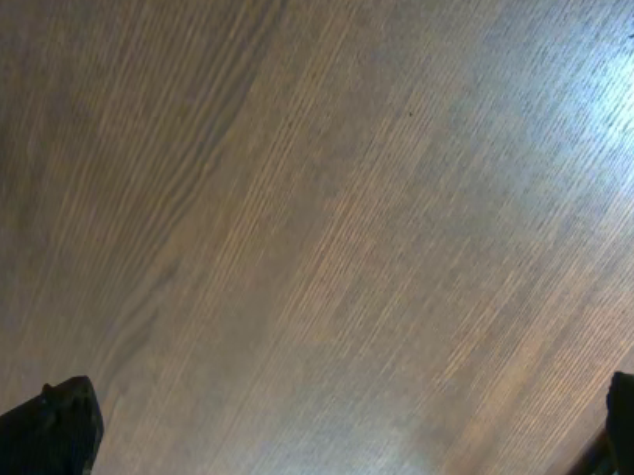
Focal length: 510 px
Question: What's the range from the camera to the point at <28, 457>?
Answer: It's about 8.0 cm away.

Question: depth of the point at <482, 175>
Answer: That's 27.9 cm.

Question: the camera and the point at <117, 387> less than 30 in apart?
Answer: yes

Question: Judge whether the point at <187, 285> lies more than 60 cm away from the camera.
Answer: no

